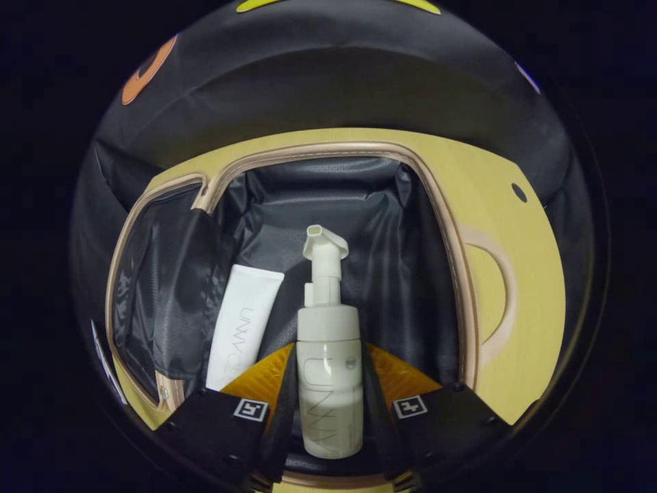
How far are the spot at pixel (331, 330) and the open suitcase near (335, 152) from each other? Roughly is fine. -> ~22 cm
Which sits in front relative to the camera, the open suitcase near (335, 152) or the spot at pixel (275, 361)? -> the spot at pixel (275, 361)
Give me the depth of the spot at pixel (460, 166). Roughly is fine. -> ~32 cm
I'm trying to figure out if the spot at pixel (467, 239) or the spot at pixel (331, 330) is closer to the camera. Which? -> the spot at pixel (331, 330)
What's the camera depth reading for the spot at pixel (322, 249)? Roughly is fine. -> ~15 cm
